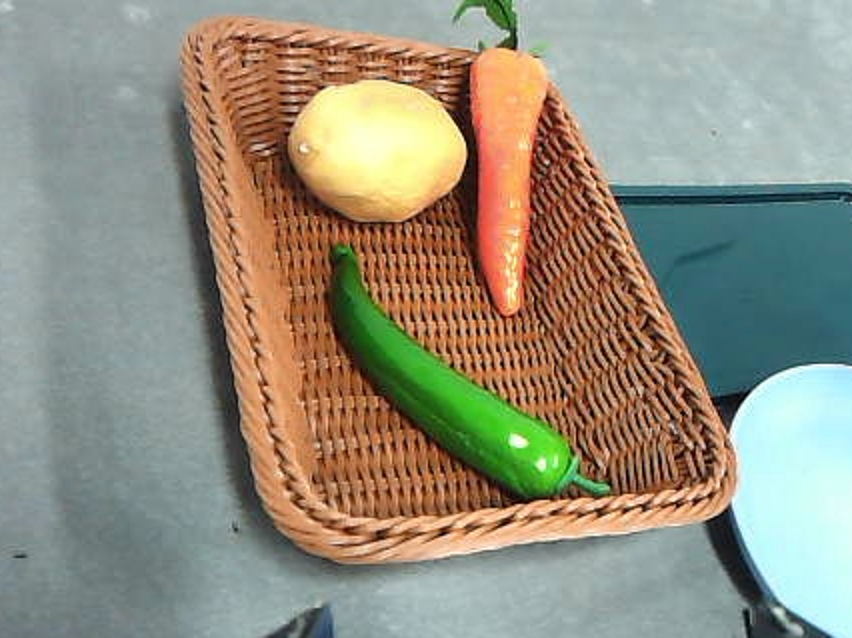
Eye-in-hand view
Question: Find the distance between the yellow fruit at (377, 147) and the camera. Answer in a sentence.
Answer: The yellow fruit at (377, 147) lies at roughly 407 mm from the camera.

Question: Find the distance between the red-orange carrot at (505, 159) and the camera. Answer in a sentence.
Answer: The red-orange carrot at (505, 159) lies at roughly 448 mm from the camera.

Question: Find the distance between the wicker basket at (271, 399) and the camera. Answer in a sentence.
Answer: The wicker basket at (271, 399) lies at roughly 328 mm from the camera.

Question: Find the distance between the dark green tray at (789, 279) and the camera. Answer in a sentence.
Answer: The dark green tray at (789, 279) lies at roughly 561 mm from the camera.

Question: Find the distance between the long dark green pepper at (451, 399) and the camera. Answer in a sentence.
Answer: The long dark green pepper at (451, 399) lies at roughly 372 mm from the camera.

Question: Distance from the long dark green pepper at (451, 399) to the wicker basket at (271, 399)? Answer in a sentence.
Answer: The estimated distance from the long dark green pepper at (451, 399) to the wicker basket at (271, 399) is 75 mm.

